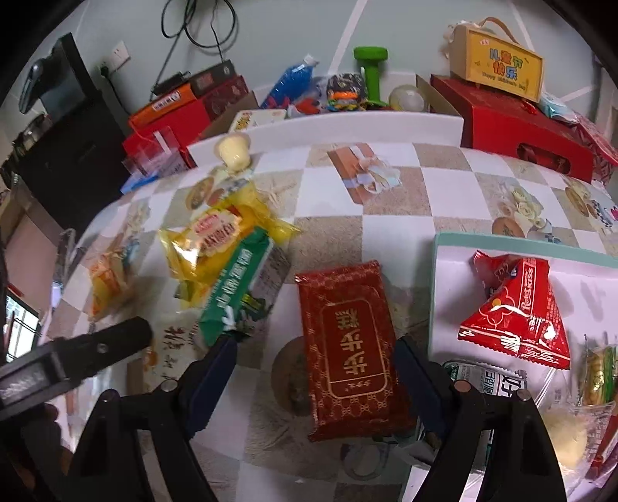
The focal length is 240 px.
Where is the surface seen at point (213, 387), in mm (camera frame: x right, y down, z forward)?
(-39, 45, 80)

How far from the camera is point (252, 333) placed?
15.6 centimetres

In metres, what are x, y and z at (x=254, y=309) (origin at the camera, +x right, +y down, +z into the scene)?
(-0.036, 0.023, 0.145)

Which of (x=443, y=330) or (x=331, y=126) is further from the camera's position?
(x=331, y=126)

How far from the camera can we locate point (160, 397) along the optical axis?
63 mm

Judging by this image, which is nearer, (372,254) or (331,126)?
(372,254)

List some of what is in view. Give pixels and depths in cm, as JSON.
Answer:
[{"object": "red pack", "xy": [348, 348], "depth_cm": 13.3}, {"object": "counter", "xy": [386, 216], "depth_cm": 19.1}]

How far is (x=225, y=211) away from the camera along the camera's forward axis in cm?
16.8

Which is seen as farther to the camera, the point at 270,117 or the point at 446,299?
the point at 270,117

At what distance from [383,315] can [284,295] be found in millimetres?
72

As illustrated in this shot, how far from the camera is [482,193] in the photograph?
0.594 ft

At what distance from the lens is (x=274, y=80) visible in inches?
17.55

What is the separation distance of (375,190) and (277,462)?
0.23m

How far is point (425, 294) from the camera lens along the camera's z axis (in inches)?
5.98

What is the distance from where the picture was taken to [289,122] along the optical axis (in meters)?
0.26

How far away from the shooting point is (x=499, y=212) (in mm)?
168

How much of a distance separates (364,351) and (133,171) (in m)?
0.55

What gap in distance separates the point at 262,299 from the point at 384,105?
42.7 cm
